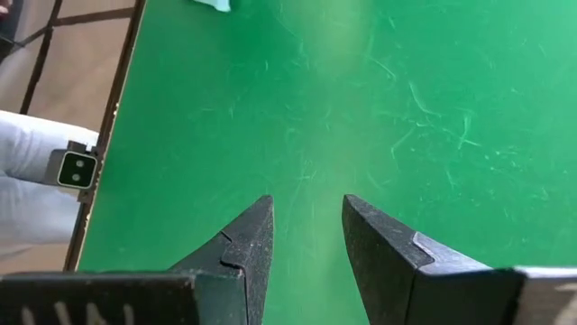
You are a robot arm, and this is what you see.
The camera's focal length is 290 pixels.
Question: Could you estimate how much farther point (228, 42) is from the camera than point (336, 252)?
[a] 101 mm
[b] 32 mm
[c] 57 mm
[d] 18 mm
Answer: [a] 101 mm

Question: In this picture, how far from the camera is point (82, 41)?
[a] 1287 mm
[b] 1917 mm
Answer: [b] 1917 mm

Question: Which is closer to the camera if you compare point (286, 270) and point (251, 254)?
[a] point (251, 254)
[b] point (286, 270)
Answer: [a] point (251, 254)

